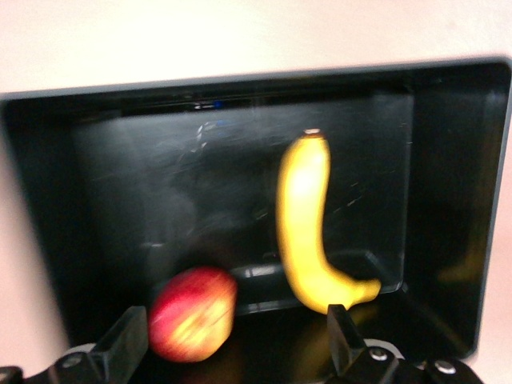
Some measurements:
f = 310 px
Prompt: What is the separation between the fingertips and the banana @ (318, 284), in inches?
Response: approximately 6.0 inches

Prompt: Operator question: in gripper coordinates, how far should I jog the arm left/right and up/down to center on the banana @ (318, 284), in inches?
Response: right: 2.7 inches, then down: 1.4 inches

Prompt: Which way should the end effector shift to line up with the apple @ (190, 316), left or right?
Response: left

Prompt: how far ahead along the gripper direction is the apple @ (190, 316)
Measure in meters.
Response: approximately 0.090 meters

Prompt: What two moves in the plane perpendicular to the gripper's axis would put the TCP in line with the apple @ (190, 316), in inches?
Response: left: 1.8 inches, then down: 1.9 inches

